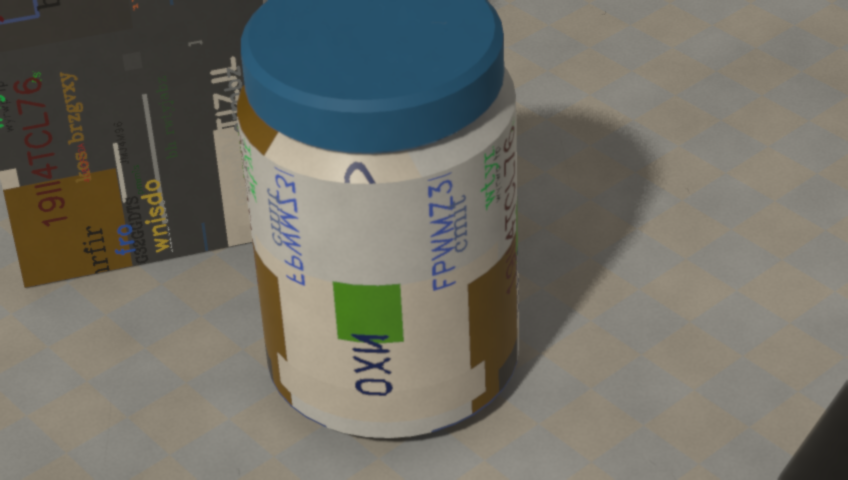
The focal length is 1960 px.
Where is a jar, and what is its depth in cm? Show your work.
Position in the image: (382, 208)
Edges: (250, 220), (517, 216)
Apparent span = √((517 − 250)² + (220 − 216)²) = 267 px
Real span ≈ 6.6 cm
Distance from the camera = focal length × real span ÷ apparent span = 1960 × 6.6 ÷ 267 = 48.4 cm
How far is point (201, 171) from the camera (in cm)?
55.2
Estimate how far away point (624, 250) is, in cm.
56.3
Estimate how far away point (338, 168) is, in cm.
45.0
